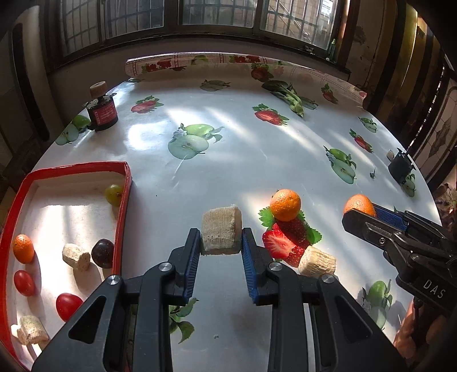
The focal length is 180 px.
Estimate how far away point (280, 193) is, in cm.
17.9
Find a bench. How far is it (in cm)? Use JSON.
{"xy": [257, 160], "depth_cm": 24.4}
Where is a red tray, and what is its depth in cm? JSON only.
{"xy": [121, 217], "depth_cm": 14.7}
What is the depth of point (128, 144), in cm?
25.2
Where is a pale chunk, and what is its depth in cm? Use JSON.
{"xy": [220, 230], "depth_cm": 10.8}
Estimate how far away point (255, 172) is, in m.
0.230
